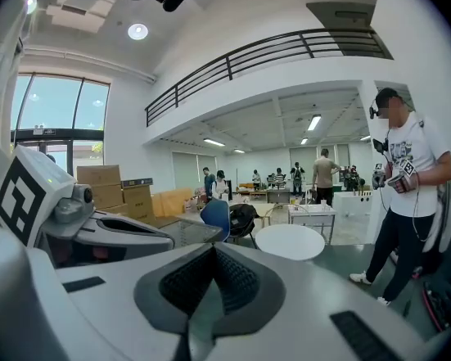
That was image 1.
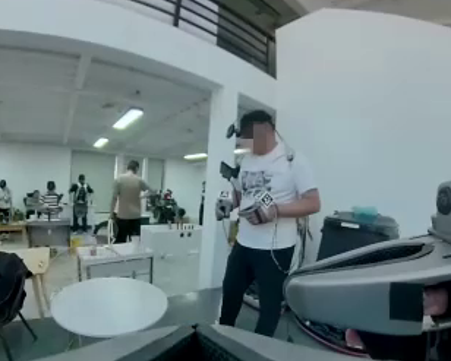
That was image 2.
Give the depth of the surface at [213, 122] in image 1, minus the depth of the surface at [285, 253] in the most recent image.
1.59 metres.

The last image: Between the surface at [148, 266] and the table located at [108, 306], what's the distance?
1.34 metres.

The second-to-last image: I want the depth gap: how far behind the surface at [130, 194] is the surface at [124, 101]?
0.32 metres.

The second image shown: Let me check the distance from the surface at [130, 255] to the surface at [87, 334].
1.40 metres.

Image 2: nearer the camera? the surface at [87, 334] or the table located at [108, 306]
The surface at [87, 334].

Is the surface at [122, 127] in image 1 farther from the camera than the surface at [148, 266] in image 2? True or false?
True.

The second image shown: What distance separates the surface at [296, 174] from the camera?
1.26 metres.

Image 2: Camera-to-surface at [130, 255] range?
1.90 metres.

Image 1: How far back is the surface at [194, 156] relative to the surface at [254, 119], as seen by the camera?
1.71 metres.

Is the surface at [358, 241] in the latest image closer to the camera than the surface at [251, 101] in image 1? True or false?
True.

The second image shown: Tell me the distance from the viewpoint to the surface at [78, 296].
0.80 metres.

